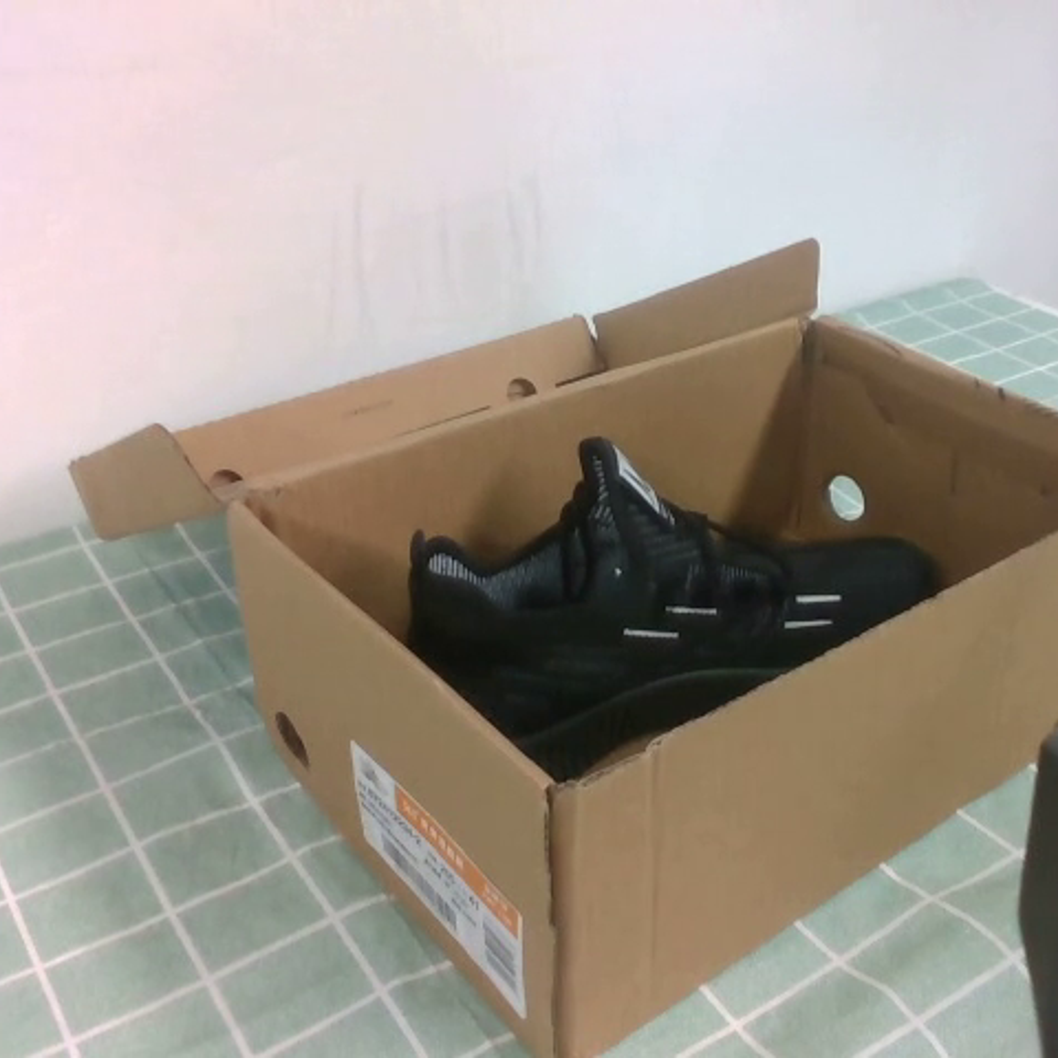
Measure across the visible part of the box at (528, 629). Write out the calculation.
True size ~ 33.9 cm
Opposite edges: (303, 782), (925, 360)
Size in the image = sqrt((925 - 303)**2 + (782 - 360)**2) = 752 px
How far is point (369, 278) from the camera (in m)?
0.783
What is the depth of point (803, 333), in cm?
67.3
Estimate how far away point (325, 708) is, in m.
0.490
